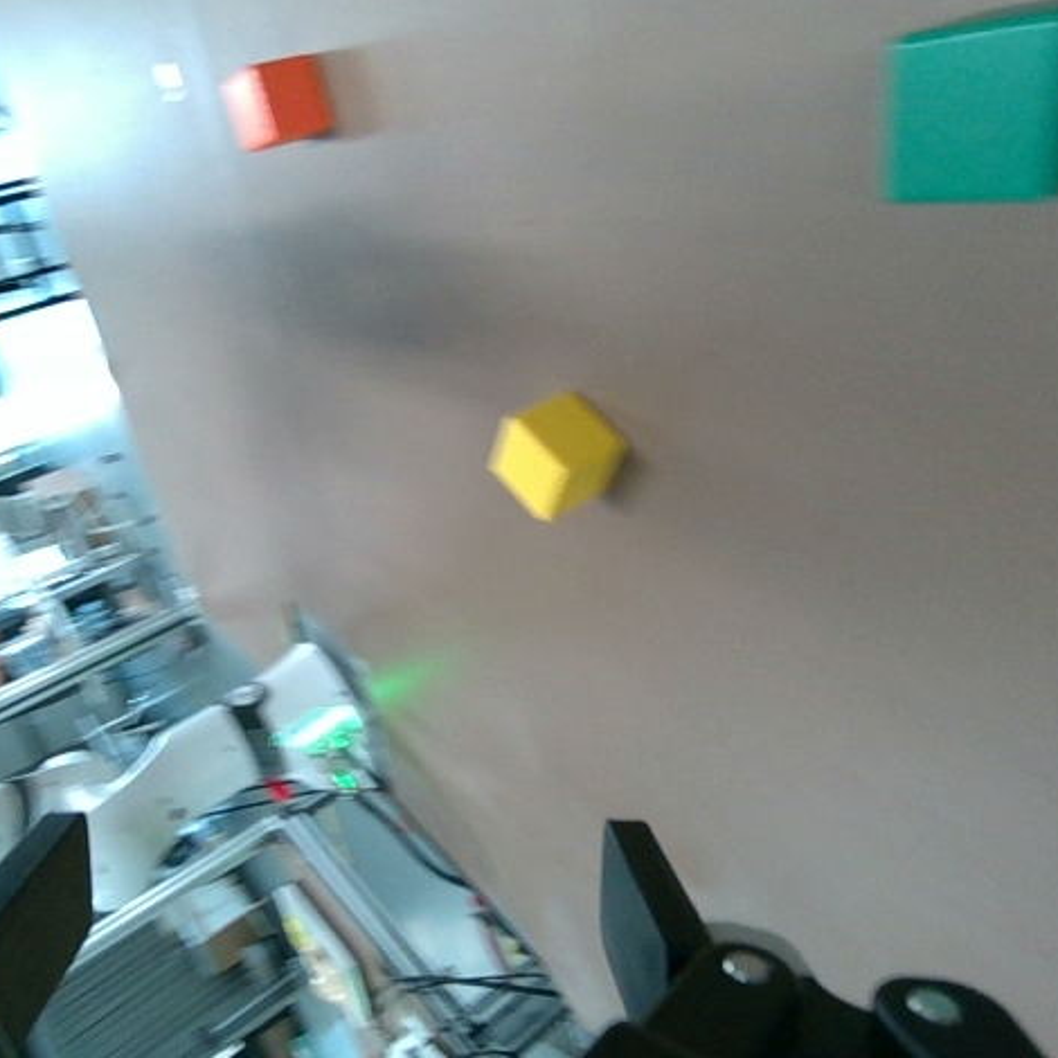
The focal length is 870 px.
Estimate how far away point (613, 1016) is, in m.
0.860
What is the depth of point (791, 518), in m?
0.432
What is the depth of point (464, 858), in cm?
103.0
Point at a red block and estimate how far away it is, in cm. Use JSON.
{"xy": [275, 100], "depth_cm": 60.3}
